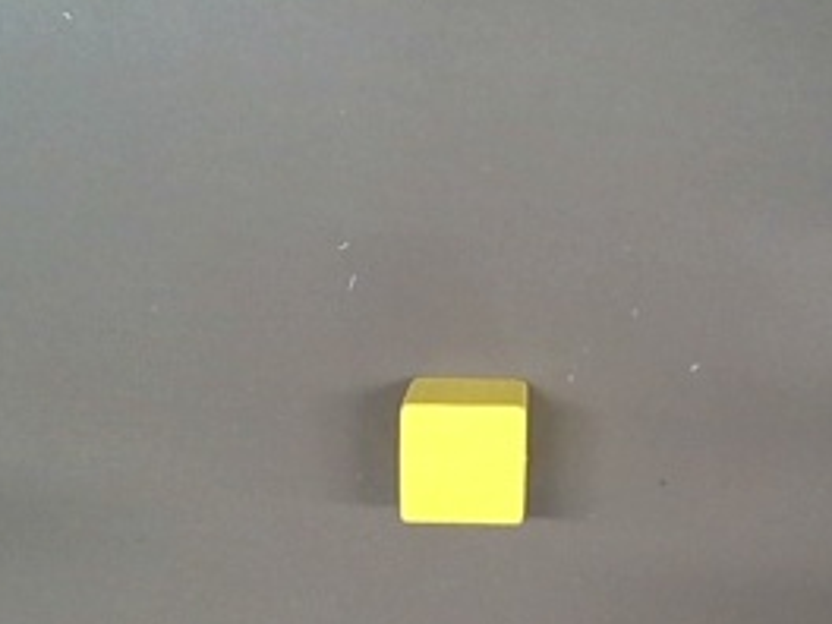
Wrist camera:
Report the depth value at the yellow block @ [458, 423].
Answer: Roughly 18.8 in
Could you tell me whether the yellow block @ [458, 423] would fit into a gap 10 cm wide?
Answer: Yes
